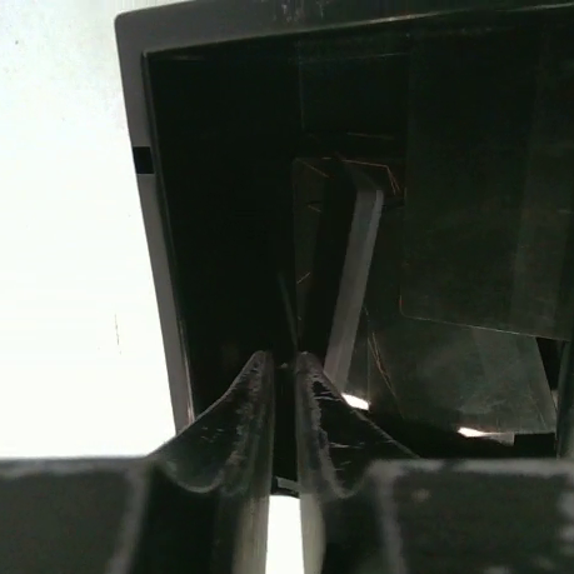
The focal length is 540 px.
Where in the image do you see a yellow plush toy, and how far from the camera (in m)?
Yellow plush toy not visible.
